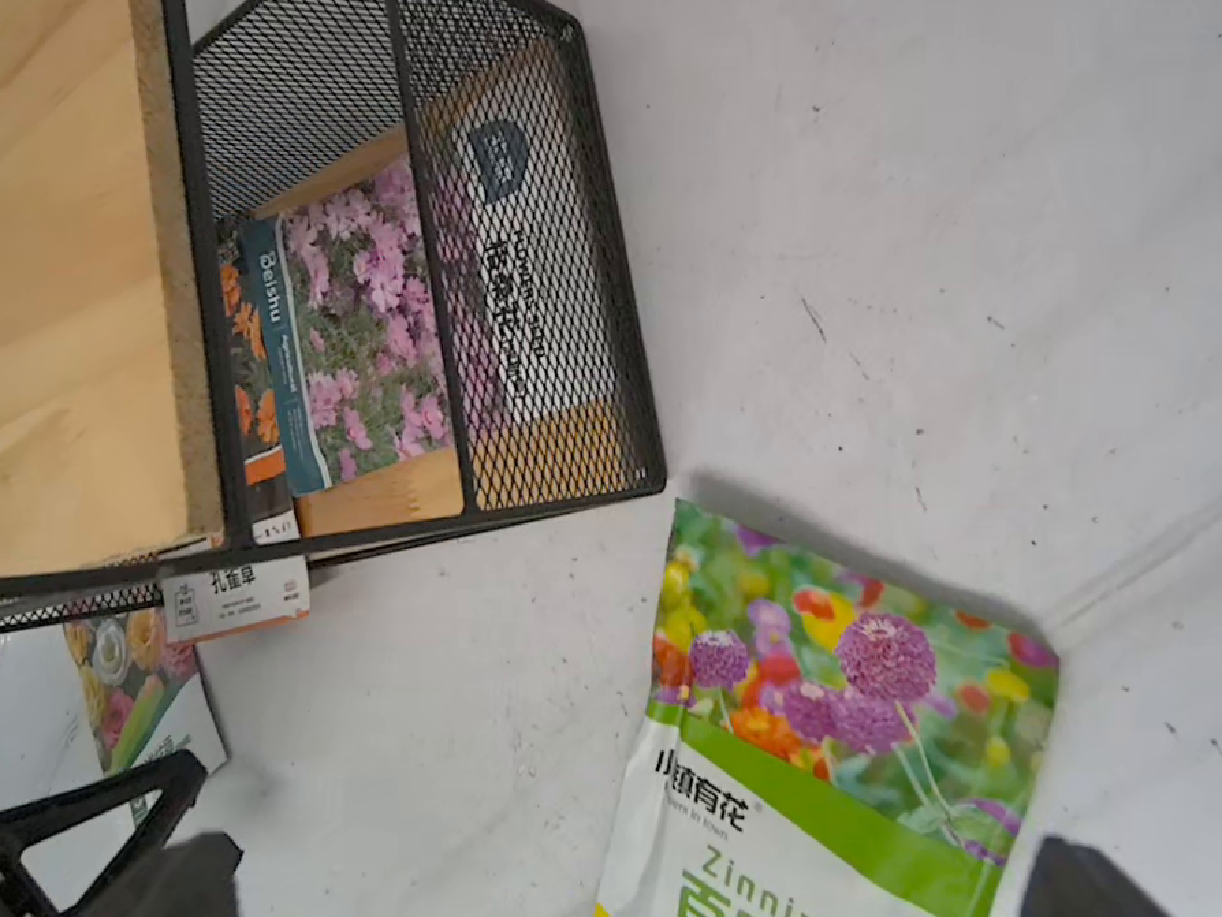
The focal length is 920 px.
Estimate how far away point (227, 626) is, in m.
0.44
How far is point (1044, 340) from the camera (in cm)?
24.3
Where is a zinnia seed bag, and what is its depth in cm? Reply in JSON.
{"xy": [838, 752], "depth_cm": 26.9}
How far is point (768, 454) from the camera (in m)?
0.29
